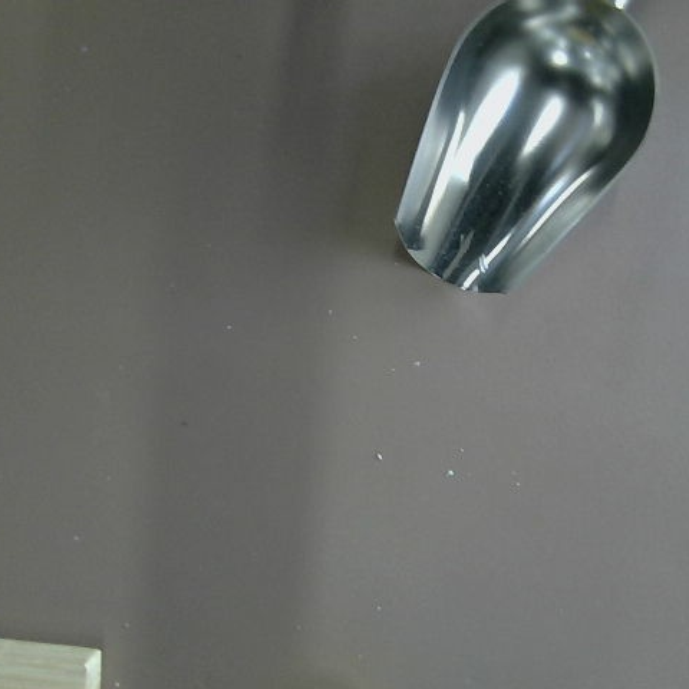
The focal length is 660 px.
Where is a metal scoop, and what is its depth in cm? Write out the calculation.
Position in the image: (541, 111)
Opposite edges: (438, 93), (611, 180)
Apparent size = sqrt((611 - 438)^2 + (180 - 93)^2) = 194 px
True size: about 9.0 cm
Depth = focal length * true size / apparent size = 660 * 9.0 / 194 = 30.6 cm
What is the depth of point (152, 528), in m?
0.364
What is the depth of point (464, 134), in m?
0.306
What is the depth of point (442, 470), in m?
0.362
